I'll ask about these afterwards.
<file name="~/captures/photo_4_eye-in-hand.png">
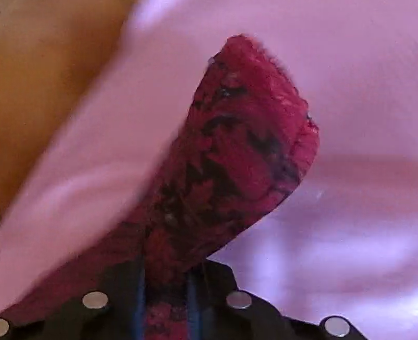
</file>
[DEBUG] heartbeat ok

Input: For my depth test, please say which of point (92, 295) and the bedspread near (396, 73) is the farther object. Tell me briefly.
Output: The bedspread near (396, 73), by depth.
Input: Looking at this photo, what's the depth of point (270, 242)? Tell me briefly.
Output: Looks like 168 millimetres.
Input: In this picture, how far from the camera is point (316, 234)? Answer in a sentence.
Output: It's roughly 157 millimetres from the lens.
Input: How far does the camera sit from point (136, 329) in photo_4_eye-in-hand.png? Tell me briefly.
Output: 72 millimetres or so.
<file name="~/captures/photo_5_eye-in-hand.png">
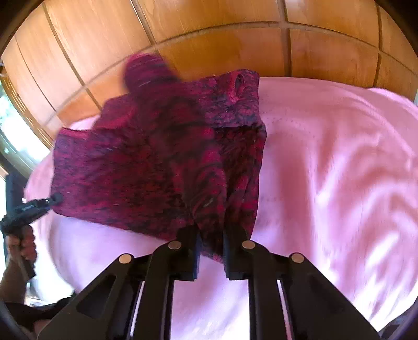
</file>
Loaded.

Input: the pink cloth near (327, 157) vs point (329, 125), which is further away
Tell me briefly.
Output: Looks like point (329, 125).
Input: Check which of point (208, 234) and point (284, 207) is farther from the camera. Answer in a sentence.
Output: Point (284, 207) is further.
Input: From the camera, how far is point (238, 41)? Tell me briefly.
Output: About 345 millimetres.
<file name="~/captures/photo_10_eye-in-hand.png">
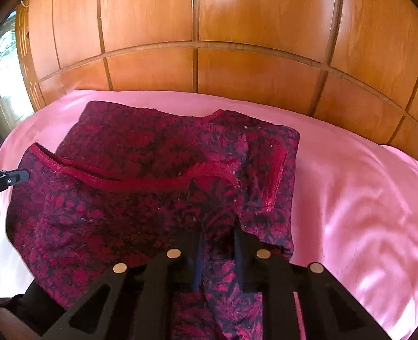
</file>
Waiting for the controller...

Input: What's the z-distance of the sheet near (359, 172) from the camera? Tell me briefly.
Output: 279 millimetres or so.
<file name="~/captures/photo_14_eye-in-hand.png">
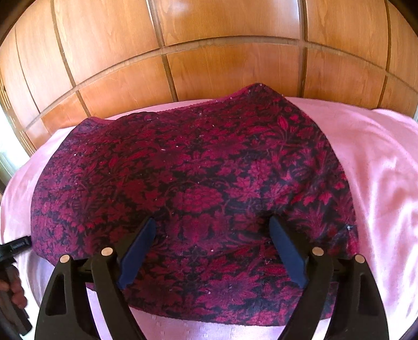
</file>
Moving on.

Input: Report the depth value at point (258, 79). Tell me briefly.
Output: 425 millimetres, roughly.
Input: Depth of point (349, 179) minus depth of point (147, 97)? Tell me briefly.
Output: Looks like -291 millimetres.
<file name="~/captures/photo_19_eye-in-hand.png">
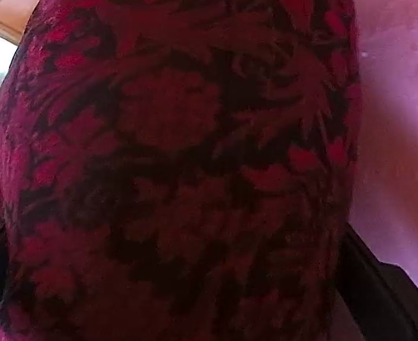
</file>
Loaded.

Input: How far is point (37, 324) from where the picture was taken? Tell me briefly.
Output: 80 millimetres from the camera.
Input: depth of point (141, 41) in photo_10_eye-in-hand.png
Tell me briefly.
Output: Maybe 437 millimetres.
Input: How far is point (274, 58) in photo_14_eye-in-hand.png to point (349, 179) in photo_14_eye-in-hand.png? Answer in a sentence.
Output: The distance is about 380 millimetres.
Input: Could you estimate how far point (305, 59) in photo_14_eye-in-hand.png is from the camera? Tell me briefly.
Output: Close to 351 millimetres.
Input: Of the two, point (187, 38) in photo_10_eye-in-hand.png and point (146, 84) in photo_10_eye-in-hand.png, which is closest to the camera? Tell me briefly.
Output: Looks like point (187, 38) in photo_10_eye-in-hand.png.
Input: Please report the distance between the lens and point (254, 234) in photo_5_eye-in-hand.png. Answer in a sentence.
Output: It's roughly 161 millimetres from the lens.
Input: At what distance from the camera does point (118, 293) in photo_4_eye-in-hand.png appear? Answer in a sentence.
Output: Point (118, 293) in photo_4_eye-in-hand.png sits about 82 millimetres away.
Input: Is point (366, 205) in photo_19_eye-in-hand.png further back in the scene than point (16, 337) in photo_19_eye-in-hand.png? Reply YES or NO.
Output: YES
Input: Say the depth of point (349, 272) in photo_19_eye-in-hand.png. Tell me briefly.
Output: 100 millimetres, roughly.
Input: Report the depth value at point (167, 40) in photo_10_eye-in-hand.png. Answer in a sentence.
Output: It's about 429 millimetres away.
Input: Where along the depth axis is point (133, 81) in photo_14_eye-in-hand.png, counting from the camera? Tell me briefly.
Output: Close to 431 millimetres.
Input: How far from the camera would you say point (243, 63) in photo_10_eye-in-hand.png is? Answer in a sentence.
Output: Point (243, 63) in photo_10_eye-in-hand.png sits about 451 millimetres away.
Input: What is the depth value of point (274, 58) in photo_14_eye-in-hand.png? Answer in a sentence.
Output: It's roughly 370 millimetres from the lens.
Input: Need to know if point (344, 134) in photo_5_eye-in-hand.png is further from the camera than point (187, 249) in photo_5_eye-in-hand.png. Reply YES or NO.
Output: YES
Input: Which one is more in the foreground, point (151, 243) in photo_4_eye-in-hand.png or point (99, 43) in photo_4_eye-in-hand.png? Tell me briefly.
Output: Point (151, 243) in photo_4_eye-in-hand.png, it seems.
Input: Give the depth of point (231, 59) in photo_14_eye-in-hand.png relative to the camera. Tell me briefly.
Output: 389 millimetres from the camera.
